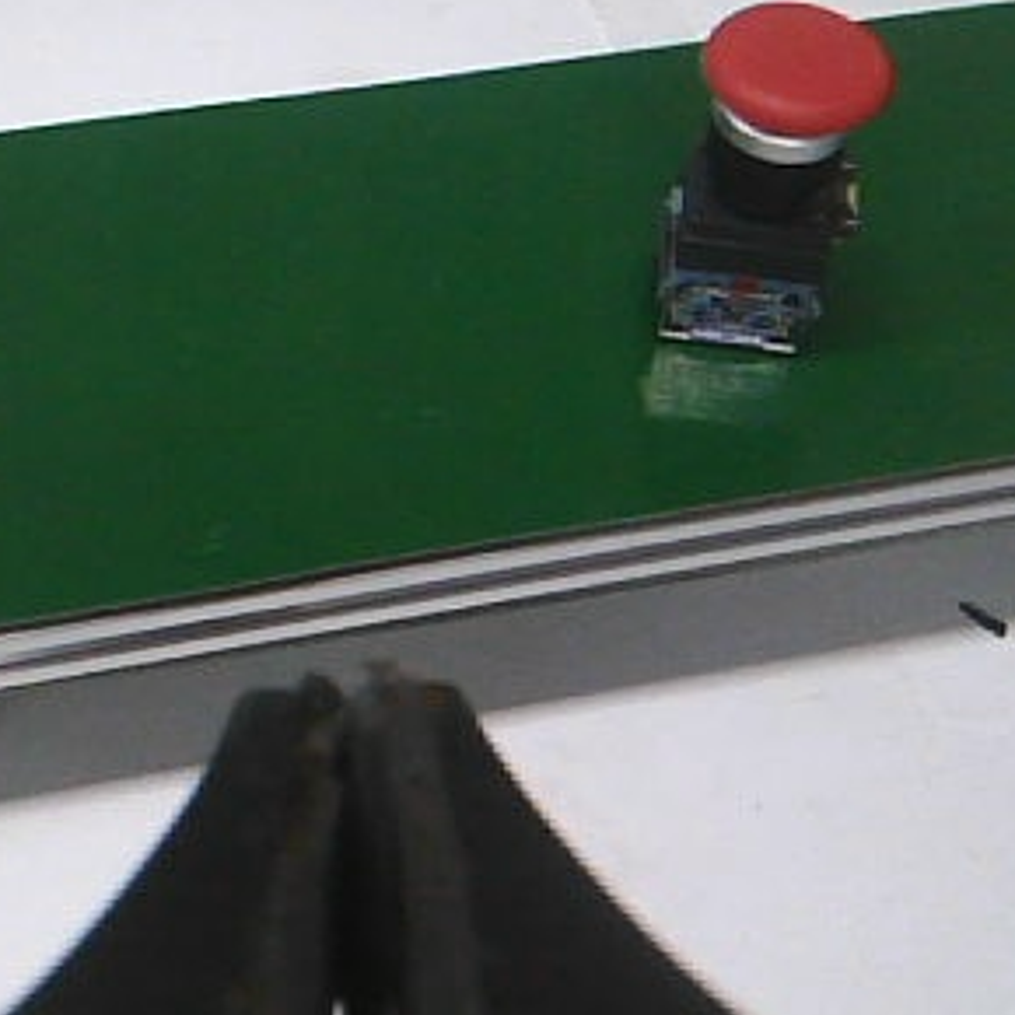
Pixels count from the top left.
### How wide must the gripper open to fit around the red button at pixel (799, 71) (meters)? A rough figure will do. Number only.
0.04

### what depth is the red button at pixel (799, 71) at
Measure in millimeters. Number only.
347

